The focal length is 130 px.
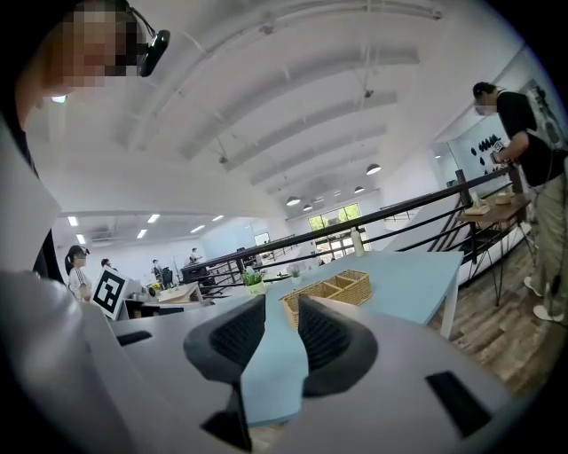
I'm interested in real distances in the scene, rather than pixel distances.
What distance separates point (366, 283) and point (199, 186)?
3.67m

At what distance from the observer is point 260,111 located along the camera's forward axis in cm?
233.3

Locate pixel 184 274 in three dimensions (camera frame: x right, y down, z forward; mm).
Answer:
(-1884, 864, 2140)

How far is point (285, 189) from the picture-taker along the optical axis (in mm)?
6389

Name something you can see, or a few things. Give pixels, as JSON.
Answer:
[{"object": "box", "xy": [334, 290]}]

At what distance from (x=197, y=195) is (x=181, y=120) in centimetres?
168.1

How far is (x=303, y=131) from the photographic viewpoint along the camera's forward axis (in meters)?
3.31

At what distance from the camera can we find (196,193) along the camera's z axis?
2824 mm

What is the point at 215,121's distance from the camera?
82.73 inches

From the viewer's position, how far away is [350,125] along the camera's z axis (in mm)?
3203

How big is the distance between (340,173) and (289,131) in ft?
12.06

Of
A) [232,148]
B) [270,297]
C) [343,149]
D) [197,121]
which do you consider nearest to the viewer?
[270,297]

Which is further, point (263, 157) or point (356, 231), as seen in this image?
point (263, 157)

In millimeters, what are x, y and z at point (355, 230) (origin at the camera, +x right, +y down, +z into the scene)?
(514, 14, 886)

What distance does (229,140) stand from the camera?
9.455 ft

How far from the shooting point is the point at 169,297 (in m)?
1.15

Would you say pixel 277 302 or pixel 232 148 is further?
pixel 232 148

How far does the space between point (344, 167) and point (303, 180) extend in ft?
6.62
